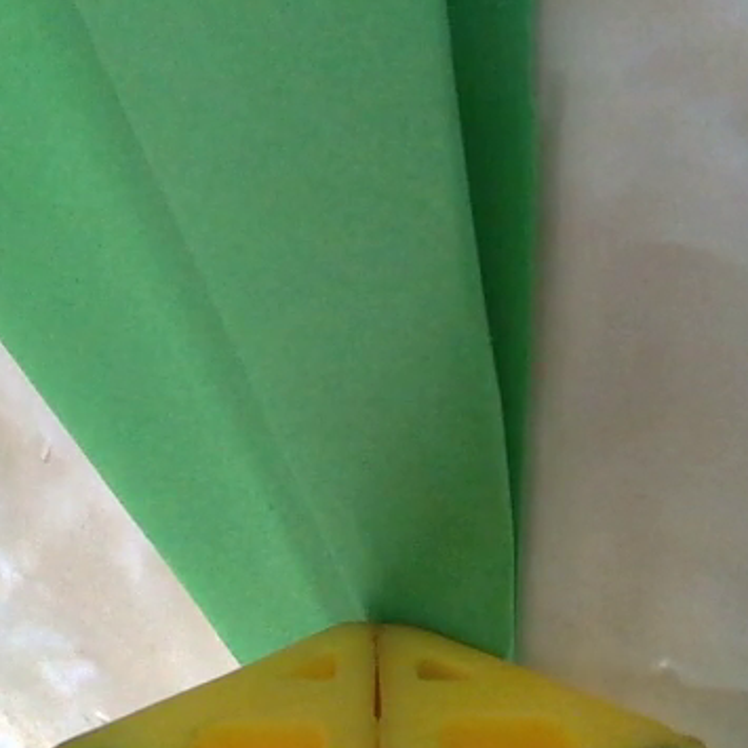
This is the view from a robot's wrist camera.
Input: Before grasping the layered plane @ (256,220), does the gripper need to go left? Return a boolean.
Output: True
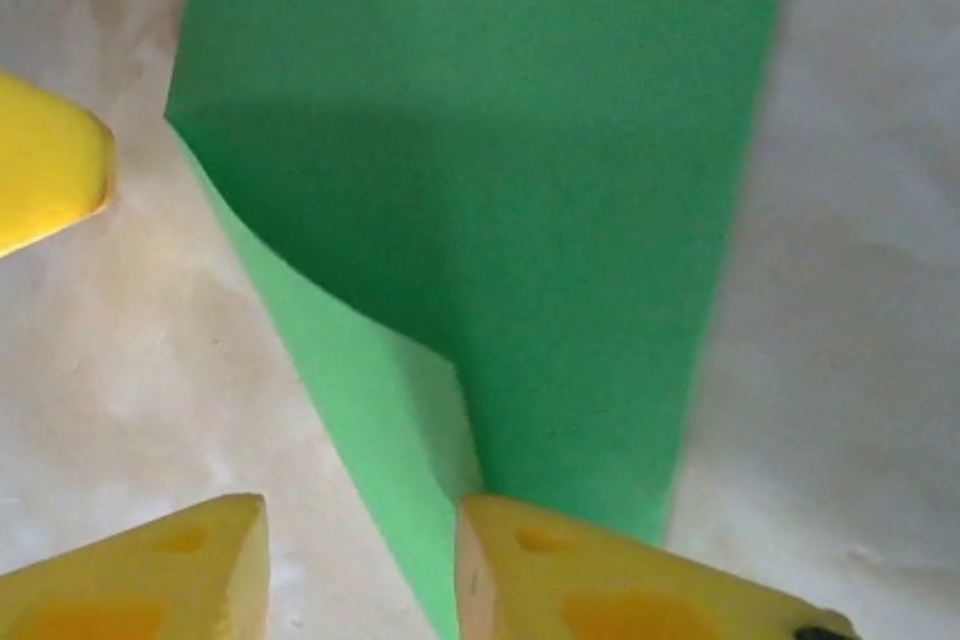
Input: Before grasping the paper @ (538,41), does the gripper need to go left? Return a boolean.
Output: False
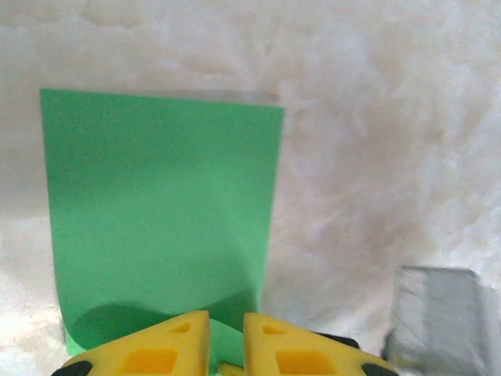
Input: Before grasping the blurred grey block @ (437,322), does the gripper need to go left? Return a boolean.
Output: False
